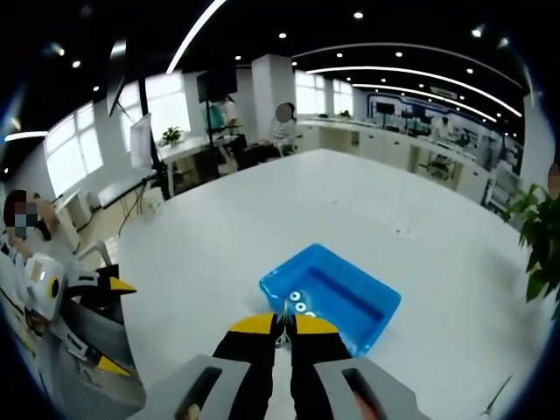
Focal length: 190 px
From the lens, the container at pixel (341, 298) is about 0.264 m away.
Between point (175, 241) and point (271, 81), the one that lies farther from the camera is point (271, 81).
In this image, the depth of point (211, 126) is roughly 1.521 m.
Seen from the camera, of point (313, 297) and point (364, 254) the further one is point (364, 254).
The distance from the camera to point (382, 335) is 0.203 m.
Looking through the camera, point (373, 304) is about 0.238 m away.
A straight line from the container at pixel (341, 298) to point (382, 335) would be 0.091 m long.
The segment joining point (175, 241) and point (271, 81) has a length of 4.104 m.
